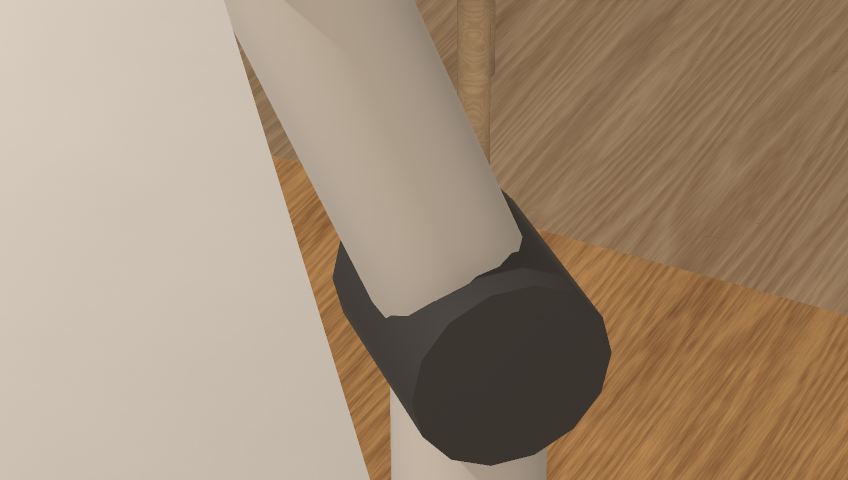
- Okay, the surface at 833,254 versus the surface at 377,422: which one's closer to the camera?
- the surface at 377,422
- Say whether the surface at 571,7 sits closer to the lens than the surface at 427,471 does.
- no
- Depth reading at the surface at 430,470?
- 1.14 m
